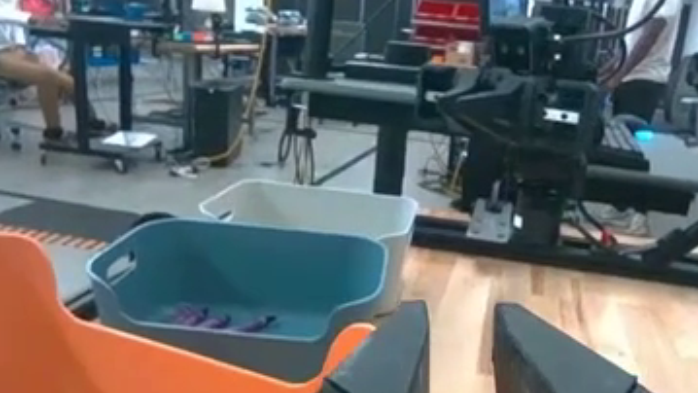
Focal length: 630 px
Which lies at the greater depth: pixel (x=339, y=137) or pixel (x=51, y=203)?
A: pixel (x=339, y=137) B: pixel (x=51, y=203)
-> A
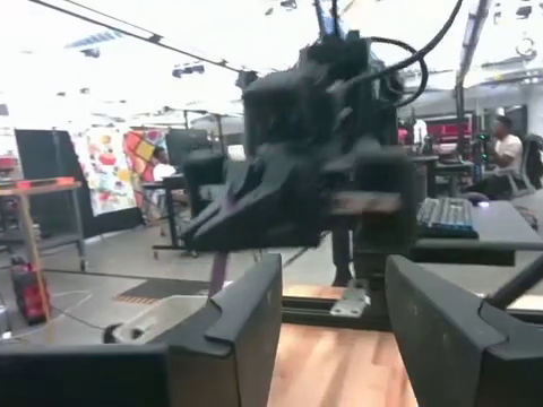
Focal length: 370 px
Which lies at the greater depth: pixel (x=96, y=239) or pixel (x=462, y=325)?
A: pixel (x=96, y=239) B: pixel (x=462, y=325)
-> A
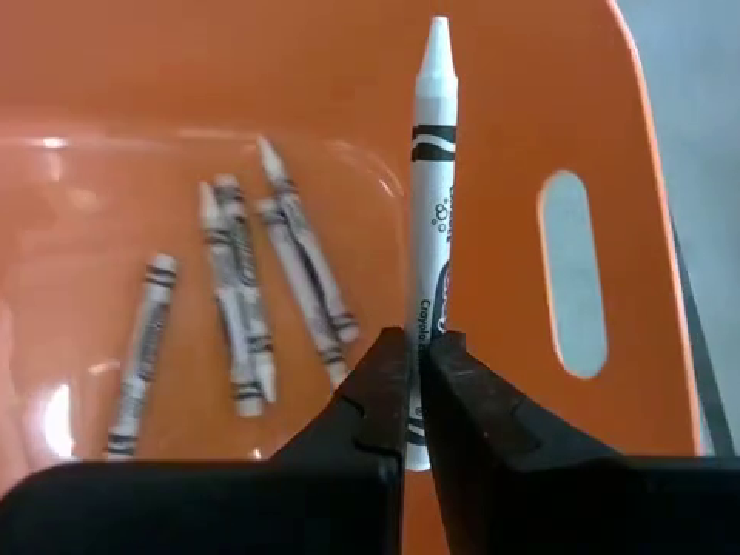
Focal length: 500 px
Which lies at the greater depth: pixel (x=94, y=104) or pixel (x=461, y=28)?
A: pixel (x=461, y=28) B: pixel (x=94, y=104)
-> B
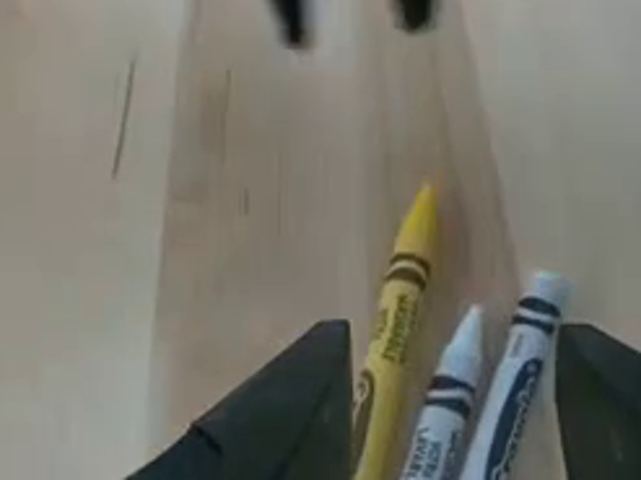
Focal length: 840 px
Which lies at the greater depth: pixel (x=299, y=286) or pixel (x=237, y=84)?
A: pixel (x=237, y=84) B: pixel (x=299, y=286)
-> A
